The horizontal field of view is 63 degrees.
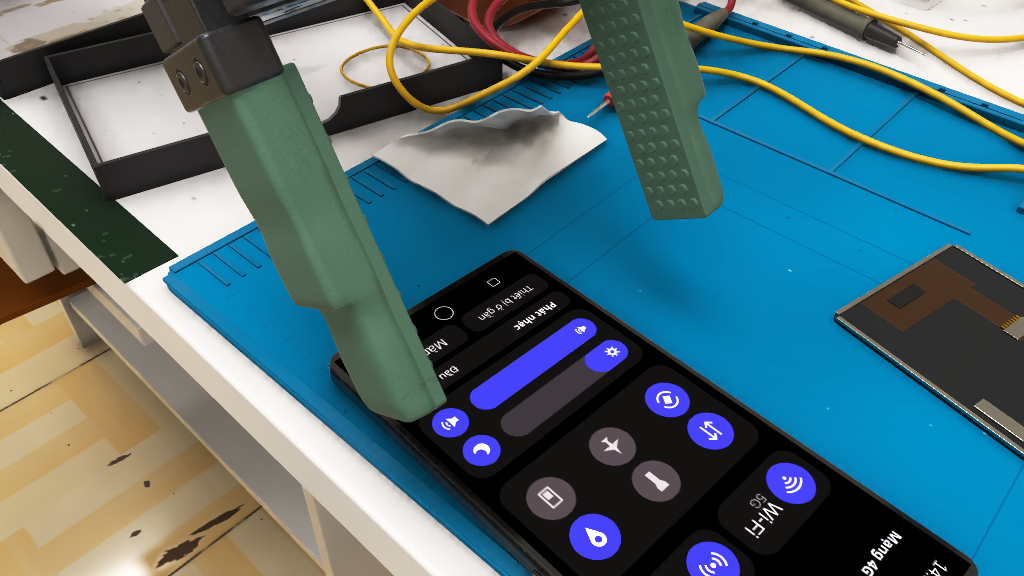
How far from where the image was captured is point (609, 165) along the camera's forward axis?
0.335m

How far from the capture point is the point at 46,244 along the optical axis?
0.461 m

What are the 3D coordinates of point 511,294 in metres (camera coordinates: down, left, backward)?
(0.002, 0.000, -0.267)

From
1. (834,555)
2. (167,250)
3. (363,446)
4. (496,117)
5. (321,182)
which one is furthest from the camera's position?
(496,117)

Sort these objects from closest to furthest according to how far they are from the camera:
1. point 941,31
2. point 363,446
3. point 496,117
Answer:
point 363,446 → point 496,117 → point 941,31

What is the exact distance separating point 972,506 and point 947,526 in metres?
0.011

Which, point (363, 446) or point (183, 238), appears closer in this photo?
point (363, 446)

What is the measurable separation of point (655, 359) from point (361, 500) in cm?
9.3

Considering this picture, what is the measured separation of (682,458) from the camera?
0.221m

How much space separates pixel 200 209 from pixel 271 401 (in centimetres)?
10.3

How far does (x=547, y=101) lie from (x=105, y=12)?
0.239 m

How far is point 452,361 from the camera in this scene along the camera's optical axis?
0.803ft

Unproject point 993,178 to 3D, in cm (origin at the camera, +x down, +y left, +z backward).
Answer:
(-4.4, -19.1, -33.3)

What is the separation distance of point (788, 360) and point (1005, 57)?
0.260m

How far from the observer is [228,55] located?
0.146 m

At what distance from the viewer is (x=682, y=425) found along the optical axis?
22.9cm

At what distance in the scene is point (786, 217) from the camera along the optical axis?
12.30 inches

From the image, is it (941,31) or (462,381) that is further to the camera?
(941,31)

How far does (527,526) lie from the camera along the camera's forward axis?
0.205m

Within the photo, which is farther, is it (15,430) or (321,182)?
(15,430)

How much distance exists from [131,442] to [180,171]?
3.101 feet

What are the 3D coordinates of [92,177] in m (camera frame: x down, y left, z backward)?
(-0.043, 0.165, -0.329)

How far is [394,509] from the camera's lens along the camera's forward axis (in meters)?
0.223
